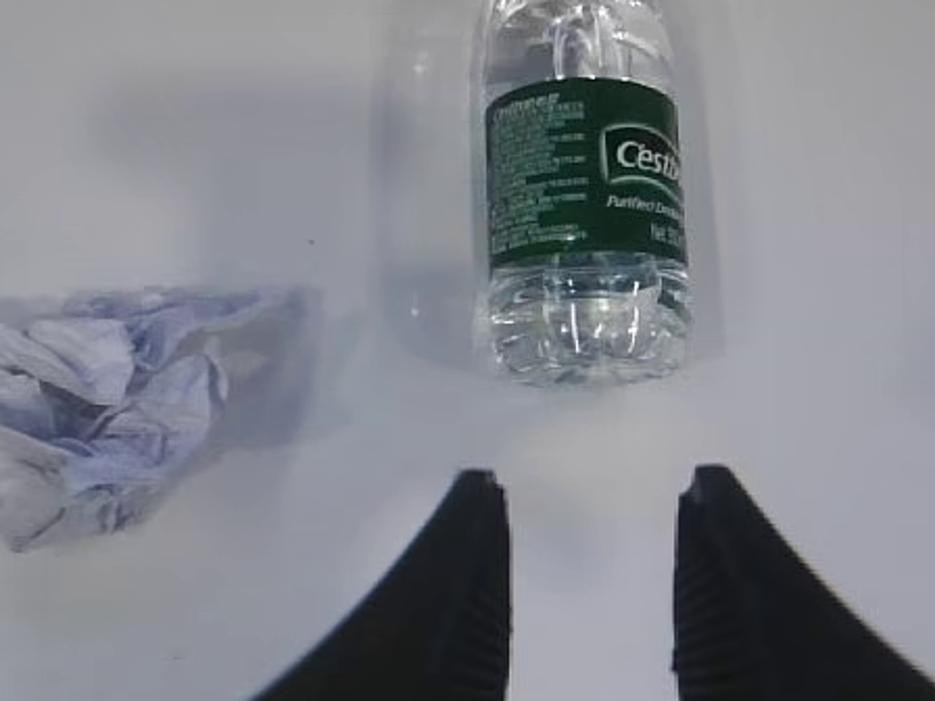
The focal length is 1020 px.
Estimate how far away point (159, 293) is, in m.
0.322
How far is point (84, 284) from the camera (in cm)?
32.0
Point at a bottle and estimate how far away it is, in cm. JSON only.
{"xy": [587, 245], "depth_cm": 28.4}
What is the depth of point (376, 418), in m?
0.321
